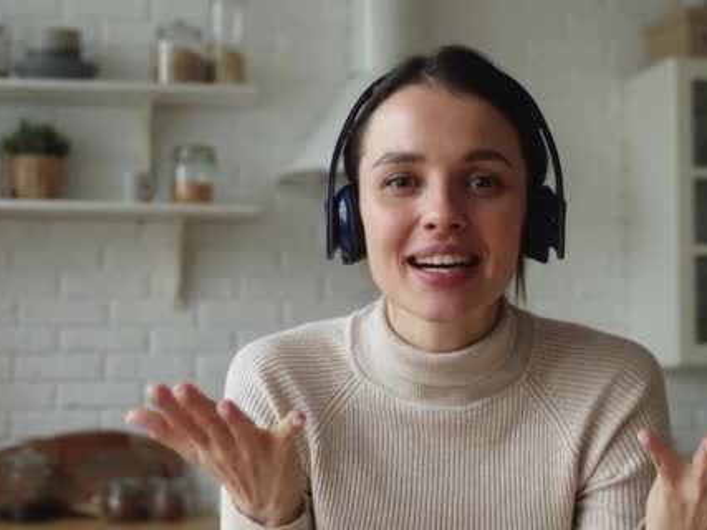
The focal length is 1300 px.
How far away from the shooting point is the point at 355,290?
4031mm

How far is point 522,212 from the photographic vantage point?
1.58 m

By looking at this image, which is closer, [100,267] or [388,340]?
[388,340]

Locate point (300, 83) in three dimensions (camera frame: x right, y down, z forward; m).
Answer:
(-0.16, -0.56, 4.06)

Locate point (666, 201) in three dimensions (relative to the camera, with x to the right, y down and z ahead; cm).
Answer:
(94, -19, 389)

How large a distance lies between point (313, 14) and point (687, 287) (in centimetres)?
143

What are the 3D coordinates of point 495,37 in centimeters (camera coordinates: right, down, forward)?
(46, -73, 417)

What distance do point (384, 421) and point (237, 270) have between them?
8.06 ft

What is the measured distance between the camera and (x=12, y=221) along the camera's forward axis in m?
3.92

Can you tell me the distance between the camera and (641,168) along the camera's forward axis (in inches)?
160

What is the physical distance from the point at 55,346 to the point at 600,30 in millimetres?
1992

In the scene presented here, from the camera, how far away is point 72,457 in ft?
12.6

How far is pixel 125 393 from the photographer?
3933 millimetres

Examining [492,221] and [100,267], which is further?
[100,267]

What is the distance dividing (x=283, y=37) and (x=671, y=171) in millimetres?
1264

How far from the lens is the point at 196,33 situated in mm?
3873

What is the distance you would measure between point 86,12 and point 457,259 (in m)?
2.74

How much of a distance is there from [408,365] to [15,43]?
2685mm

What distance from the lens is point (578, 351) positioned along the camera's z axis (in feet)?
5.44

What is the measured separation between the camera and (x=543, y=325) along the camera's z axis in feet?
5.61
